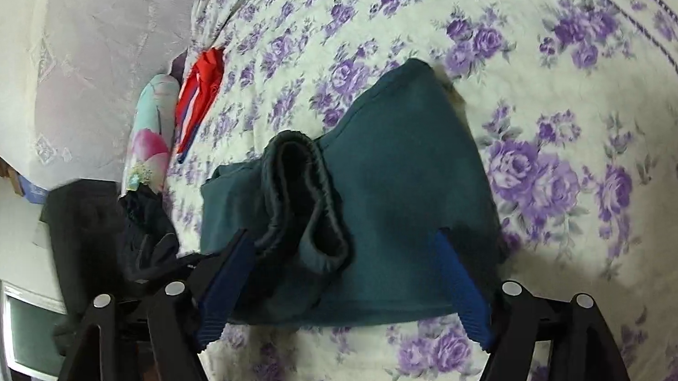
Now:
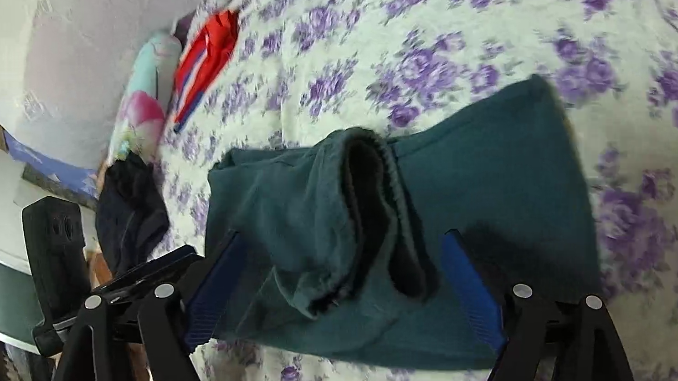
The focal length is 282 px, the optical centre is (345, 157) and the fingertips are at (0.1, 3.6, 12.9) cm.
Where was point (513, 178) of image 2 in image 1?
[402, 149]
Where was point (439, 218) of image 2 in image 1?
[354, 193]
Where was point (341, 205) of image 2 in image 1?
[272, 192]
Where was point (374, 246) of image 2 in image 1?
[304, 223]
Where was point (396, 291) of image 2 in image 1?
[321, 257]
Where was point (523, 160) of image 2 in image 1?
[409, 132]
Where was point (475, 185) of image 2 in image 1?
[374, 160]
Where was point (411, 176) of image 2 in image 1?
[332, 163]
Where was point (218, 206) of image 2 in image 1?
[208, 213]
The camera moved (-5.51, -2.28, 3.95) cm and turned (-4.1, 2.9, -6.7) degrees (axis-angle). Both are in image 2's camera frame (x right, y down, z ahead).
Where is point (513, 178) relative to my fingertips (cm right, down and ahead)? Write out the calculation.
In image 1: (402, 149)
Lens distortion: too large to triangulate
Estimated depth: about 11.8 cm
Right of the camera: about 8.1 cm
Down from the camera: about 1.0 cm
From the fingertips = (right, down, depth) - fingertips = (8.1, 1.0, 11.8) - (0.1, 3.6, 12.9) = (8.0, -2.6, -1.1) cm
Between the fingers? no
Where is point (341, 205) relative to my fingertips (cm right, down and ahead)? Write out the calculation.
In image 1: (272, 192)
Lens distortion: small
Corrected for the turn = (272, 192) rotated by (4.1, -2.9, 6.7) degrees = (255, 162)
Parallax in x = 255 - 341 = -86 px
Pixels from centre = 255 - 345 = -90 px
Depth = (focal length * move right - pixels from centre * move ahead) / parallax = (282 * (-5.51) - (-90) * 3.95) / (-86) = (-1553.82 - (-355.5)) / (-86) = -1198.32 / (-86) = 13.9 cm
Right of the camera = (x - centre x) * depth / focal length = (341 - 345) * 13.9 / 282 = -0.2 cm
Down from the camera = (y - centre y) * depth / focal length = (205 - 157) * 13.9 / 282 = 2.4 cm
From the fingertips = (right, down, depth) - fingertips = (-0.2, 2.4, 13.9) - (0.1, 3.6, 12.9) = (-0.3, -1.2, 1.0) cm
Between the fingers? maybe
